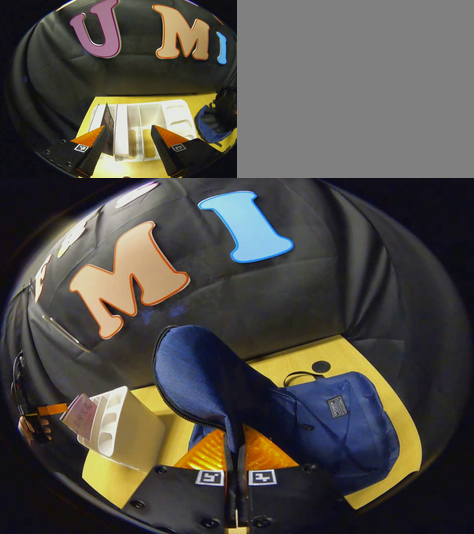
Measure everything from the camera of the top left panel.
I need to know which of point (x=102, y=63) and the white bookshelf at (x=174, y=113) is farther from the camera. point (x=102, y=63)
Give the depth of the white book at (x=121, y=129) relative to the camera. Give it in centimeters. 18.2 centimeters
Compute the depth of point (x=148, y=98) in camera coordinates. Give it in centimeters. 52.3 centimeters
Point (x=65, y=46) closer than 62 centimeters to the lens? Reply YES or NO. YES
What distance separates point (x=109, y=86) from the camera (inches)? 20.2 inches
